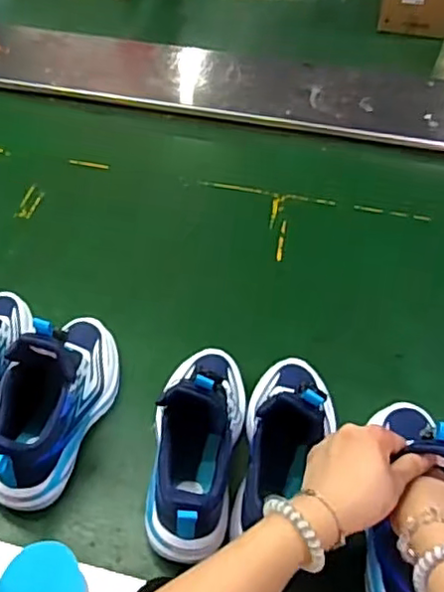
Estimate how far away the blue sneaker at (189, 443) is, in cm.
59.0
